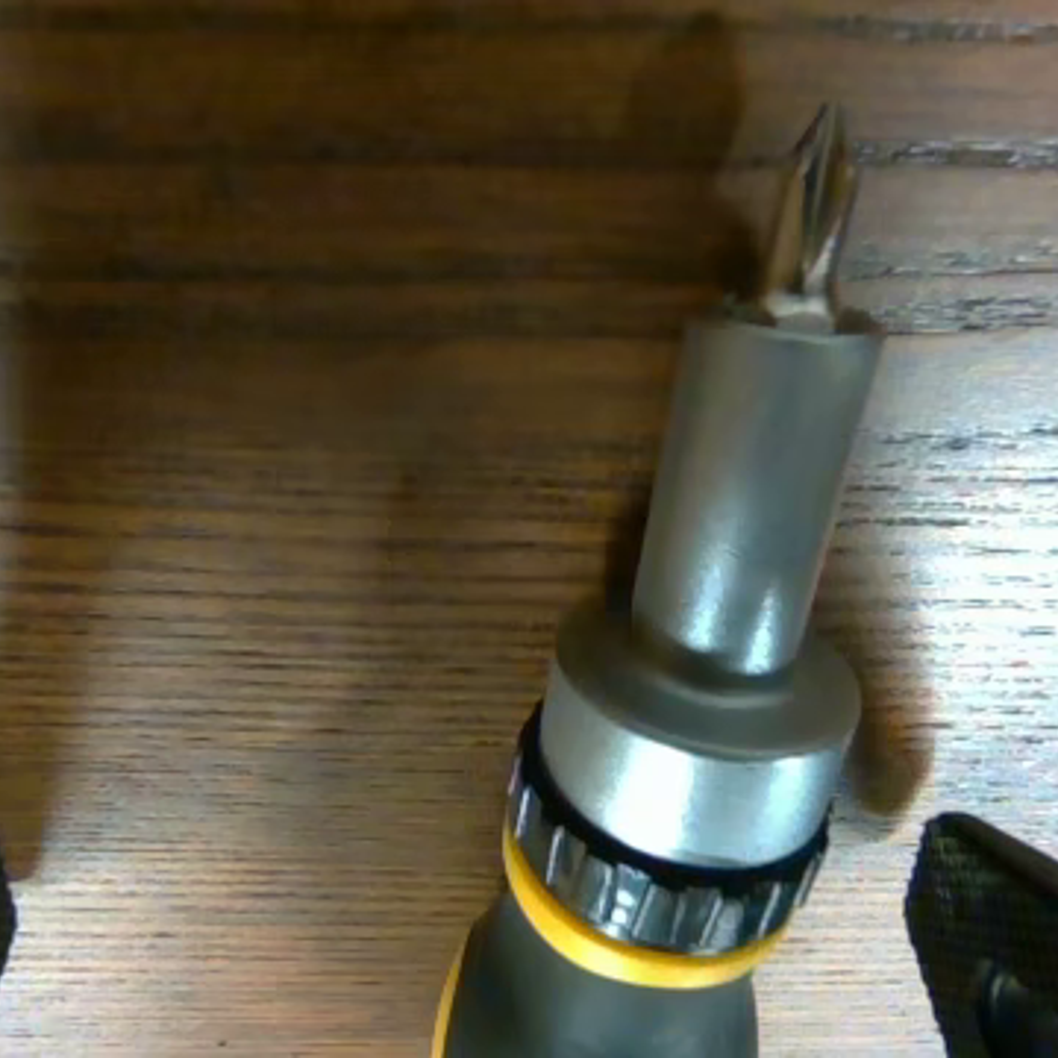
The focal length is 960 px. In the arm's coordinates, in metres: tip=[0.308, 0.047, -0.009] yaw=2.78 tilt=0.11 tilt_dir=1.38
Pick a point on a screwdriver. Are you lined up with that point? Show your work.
Screwdriver: at (703, 733)
Spot straight below the gripper: (457, 868)
Offset right in the picture ≈ 0.016 m
Offset up in the picture ≈ 0.034 m
Picture right, in the arm's axes = (cos(yaw), sin(yaw)) = (cos(2.78), sin(2.78)) = (-0.935, 0.354)
Picture up, in the arm's axes = (-sin(yaw), cos(yaw)) = (-0.354, -0.935)
Move = offset right × picture right + offset up × picture up = 0.016 × (-0.935, 0.354) + 0.034 × (-0.354, -0.935) = (-0.027, -0.026) m
Goal = tip + move = (0.308, 0.047) + (-0.027, -0.026) = (0.281, 0.021) m
Length of the move = √((-0.027)² + (-0.026)²) = 0.037 m
Lined up (within 0.02 m)? 0.037 ≥ 0.02, so no
